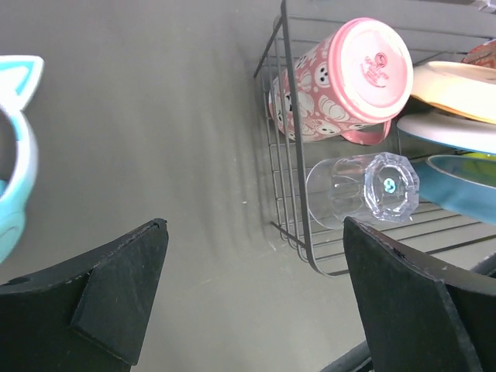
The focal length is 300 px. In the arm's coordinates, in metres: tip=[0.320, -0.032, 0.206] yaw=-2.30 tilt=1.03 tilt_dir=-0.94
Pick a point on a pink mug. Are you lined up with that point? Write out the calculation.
Pink mug: pixel (355, 77)
Going straight down, the gripper lands at: (199, 224)
Error right in the image ~ 0.098 m
Error up in the image ~ 0.113 m
Image right, in the arm's axes = (cos(yaw), sin(yaw)) = (cos(-2.30), sin(-2.30)) = (-0.666, -0.746)
Image up, in the arm's axes = (-sin(yaw), cos(yaw)) = (0.746, -0.666)
Move = error right * image right + error up * image up = 0.098 * (-0.666, -0.746) + 0.113 * (0.746, -0.666) = (0.019, -0.148) m
Goal = tip + move = (0.320, -0.032) + (0.019, -0.148) = (0.339, -0.180) m
Length of the move = sqrt(0.019**2 + (-0.148)**2) = 0.149 m
Lined up (within 0.02 m)? 0.149 >= 0.02, so no
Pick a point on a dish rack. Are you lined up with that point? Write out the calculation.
Dish rack: pixel (445, 221)
Going straight down, the gripper lands at: (199, 224)
Error right in the image ~ 0.371 m
Error up in the image ~ 0.004 m
Image right, in the arm's axes = (cos(yaw), sin(yaw)) = (cos(-2.30), sin(-2.30)) = (-0.666, -0.746)
Image up, in the arm's axes = (-sin(yaw), cos(yaw)) = (0.746, -0.666)
Move = error right * image right + error up * image up = 0.371 * (-0.666, -0.746) + 0.004 * (0.746, -0.666) = (-0.244, -0.279) m
Goal = tip + move = (0.320, -0.032) + (-0.244, -0.279) = (0.076, -0.311) m
Length of the move = sqrt((-0.244)**2 + (-0.279)**2) = 0.371 m
Lined up (within 0.02 m)? 0.371 >= 0.02, so no
